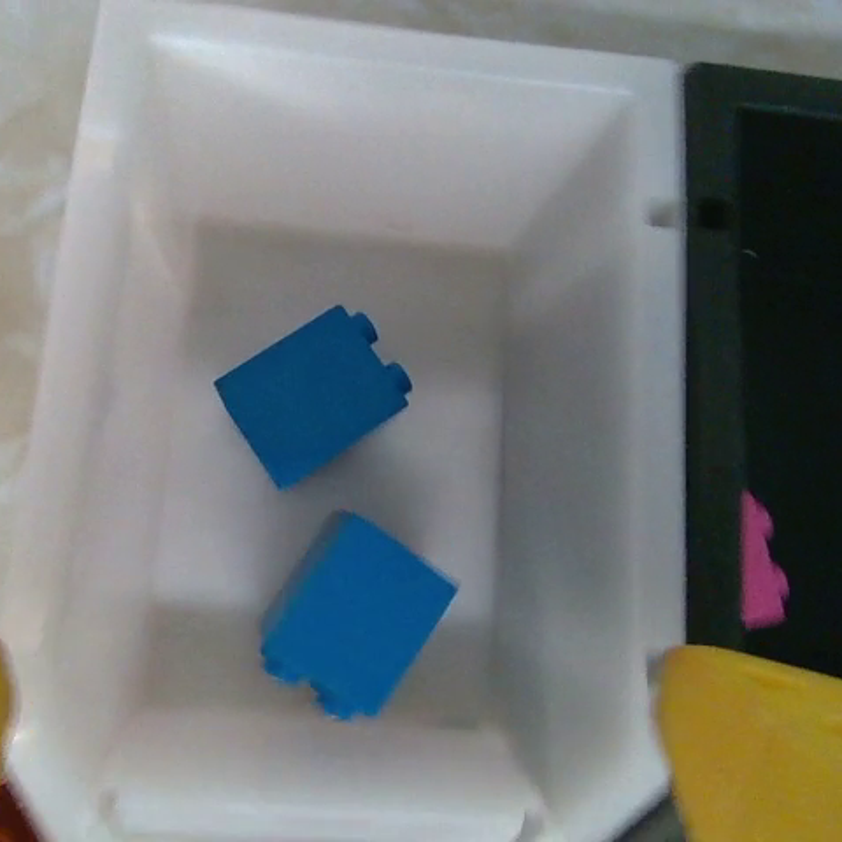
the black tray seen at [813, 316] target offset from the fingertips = 6.1 inches to the right, 0.3 inches up, 5.7 inches forward.
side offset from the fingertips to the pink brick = 4.3 inches to the right.
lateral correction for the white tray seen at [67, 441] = Left.
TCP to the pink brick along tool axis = 2.8 inches.
